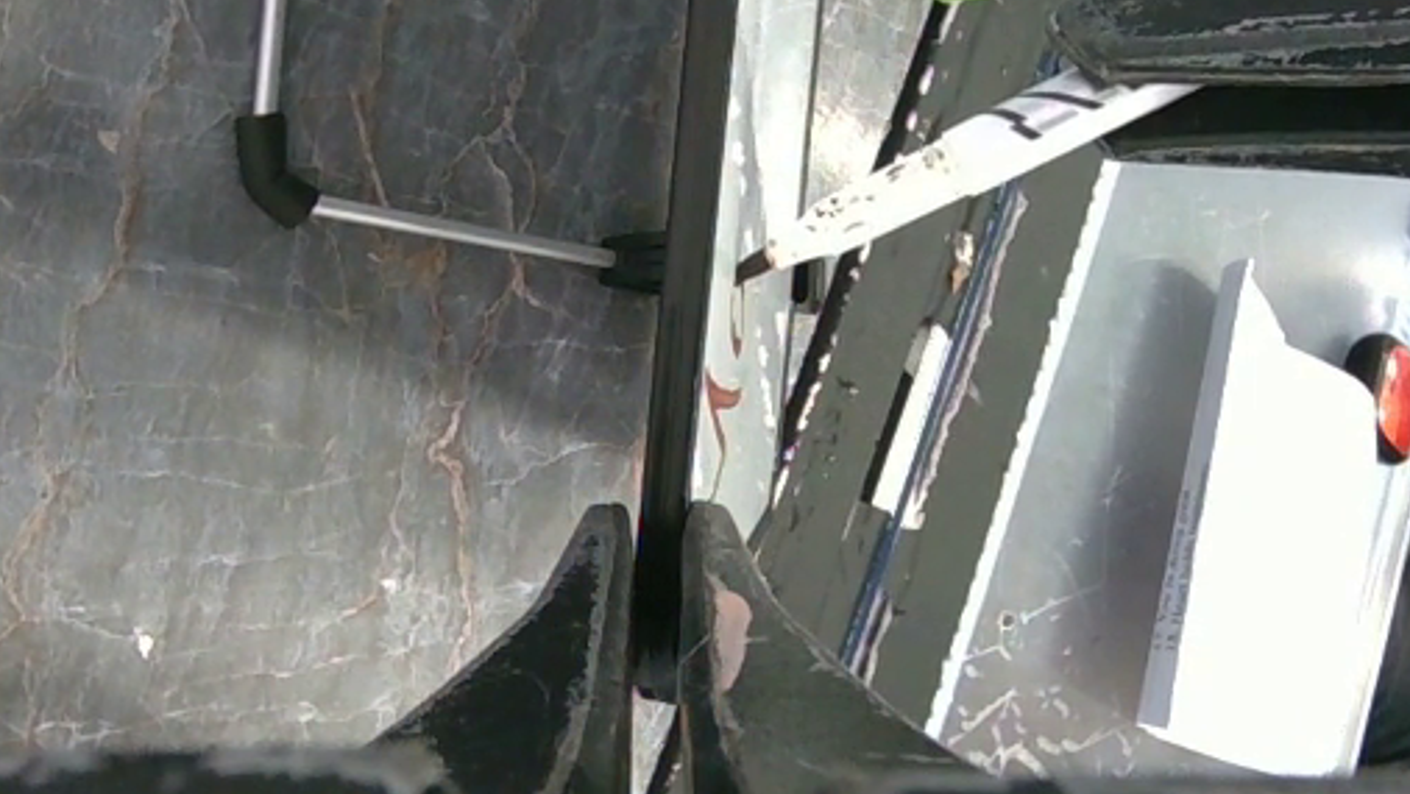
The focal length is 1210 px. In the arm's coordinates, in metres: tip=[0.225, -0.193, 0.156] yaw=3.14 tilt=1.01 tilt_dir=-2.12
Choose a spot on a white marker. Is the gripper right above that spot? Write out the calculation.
White marker: pixel (1068, 112)
Going straight down, the gripper lands at: (229, 431)
Gap right in the image ≈ 0.053 m
Gap up in the image ≈ 0.053 m
Image right, in the arm's axes = (cos(yaw), sin(yaw)) = (cos(3.14), sin(3.14)) = (-1.000, 0.002)
Image up, in the arm's axes = (-sin(yaw), cos(yaw)) = (-0.002, -1.000)
Move = gap right * image right + gap up * image up = 0.053 * (-1.000, 0.002) + 0.053 * (-0.002, -1.000) = (-0.053, -0.053) m
New position = tip + move = (0.225, -0.193) + (-0.053, -0.053) = (0.172, -0.246) m
Distance to move = sqrt((-0.053)^2 + (-0.053)^2) = 0.075 m
Lined up (within 0.02 m)? 0.075 >= 0.02, so no
